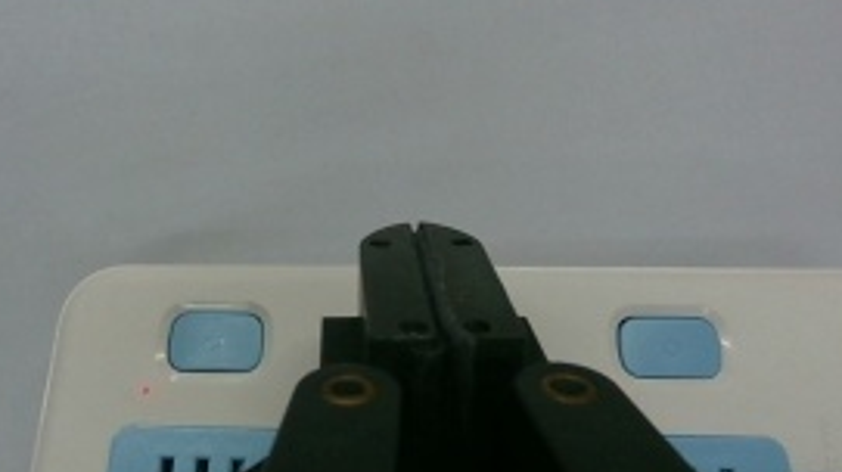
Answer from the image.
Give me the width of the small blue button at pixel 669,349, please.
1.1 cm.
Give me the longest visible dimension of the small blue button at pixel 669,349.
1.8 cm.
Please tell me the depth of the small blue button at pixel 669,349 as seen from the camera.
12.2 cm.
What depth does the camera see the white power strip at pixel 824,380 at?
11.9 cm.
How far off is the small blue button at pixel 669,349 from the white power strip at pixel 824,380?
2.7 cm.
